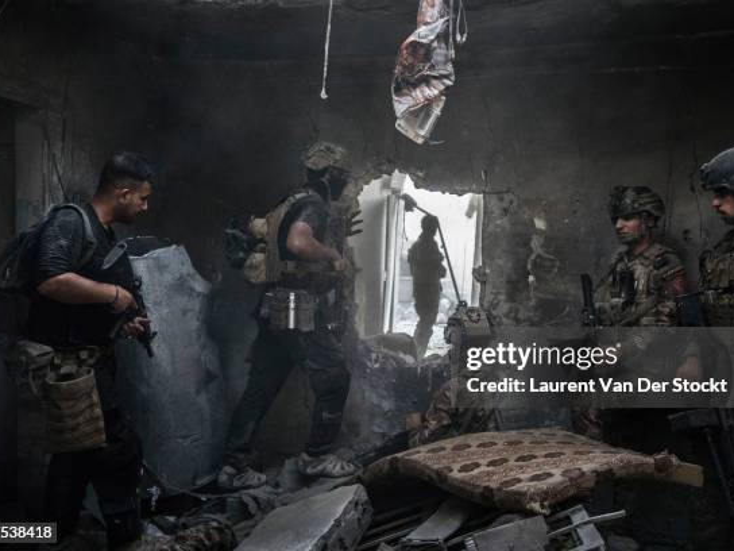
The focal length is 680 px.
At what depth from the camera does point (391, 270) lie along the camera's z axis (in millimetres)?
10925

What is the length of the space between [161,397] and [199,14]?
290 cm

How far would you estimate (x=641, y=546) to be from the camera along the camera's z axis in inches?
166

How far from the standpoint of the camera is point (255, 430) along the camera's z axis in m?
5.71

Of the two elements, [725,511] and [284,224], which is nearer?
[725,511]

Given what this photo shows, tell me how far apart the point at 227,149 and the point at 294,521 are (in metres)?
3.85

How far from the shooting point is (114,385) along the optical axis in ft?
12.7

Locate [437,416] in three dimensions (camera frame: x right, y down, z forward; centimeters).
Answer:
(52, 104, 499)

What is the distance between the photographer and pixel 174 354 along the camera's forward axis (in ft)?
17.1

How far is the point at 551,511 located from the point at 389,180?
7.39 metres

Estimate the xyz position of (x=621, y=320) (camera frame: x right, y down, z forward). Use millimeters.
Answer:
(1833, 326, 4865)

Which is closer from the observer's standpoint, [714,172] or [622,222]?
[714,172]

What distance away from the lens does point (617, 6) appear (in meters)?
4.74

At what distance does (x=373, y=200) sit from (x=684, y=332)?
6.56 metres

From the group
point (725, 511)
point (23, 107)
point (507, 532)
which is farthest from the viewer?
point (23, 107)

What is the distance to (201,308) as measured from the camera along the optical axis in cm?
557

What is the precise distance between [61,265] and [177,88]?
10.9 feet

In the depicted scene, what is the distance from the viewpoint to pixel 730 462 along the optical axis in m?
3.88

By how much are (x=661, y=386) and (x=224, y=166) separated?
428cm

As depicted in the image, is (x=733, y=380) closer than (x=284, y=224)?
Yes

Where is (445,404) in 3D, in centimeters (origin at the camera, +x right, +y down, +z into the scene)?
(58, 95, 498)

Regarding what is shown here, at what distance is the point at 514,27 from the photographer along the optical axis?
5.22m

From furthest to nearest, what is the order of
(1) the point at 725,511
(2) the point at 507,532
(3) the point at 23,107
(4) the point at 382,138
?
1. (4) the point at 382,138
2. (3) the point at 23,107
3. (1) the point at 725,511
4. (2) the point at 507,532
